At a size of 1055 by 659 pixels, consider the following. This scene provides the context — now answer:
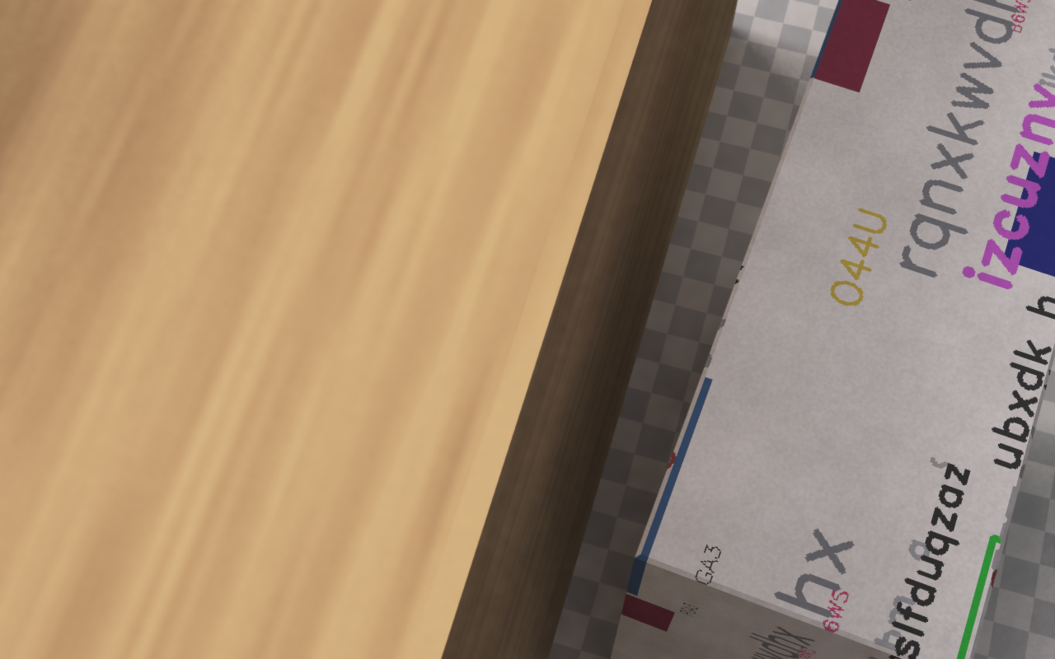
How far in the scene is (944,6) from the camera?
288 mm

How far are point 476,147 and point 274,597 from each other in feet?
0.235

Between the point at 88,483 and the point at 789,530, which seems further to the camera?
the point at 789,530

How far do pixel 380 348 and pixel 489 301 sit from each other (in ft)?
0.055

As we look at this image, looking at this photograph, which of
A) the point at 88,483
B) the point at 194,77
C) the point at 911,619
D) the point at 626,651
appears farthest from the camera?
the point at 626,651

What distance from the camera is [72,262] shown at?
201 millimetres

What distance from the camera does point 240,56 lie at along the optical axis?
8.41 inches

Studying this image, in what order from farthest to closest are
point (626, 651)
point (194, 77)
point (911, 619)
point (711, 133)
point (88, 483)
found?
point (711, 133) > point (626, 651) > point (911, 619) > point (194, 77) > point (88, 483)

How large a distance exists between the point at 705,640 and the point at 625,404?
20.0 centimetres

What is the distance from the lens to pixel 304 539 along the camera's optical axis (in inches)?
7.29

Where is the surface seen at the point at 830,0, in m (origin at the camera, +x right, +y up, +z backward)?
(0.119, 0.129, -0.546)

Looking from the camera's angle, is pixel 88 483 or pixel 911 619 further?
pixel 911 619

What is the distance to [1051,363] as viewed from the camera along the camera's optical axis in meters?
0.259

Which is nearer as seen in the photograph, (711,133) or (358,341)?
(358,341)

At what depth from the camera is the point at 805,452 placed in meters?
0.253

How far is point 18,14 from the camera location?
0.713ft

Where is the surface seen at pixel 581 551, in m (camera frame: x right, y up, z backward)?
(0.018, -0.074, -0.466)

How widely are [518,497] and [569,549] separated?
0.617 feet

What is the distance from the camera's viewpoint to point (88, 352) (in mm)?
196

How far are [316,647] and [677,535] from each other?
86 millimetres

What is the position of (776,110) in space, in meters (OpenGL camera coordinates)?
(0.094, 0.083, -0.528)

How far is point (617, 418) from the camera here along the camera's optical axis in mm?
479

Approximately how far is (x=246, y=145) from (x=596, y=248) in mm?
62
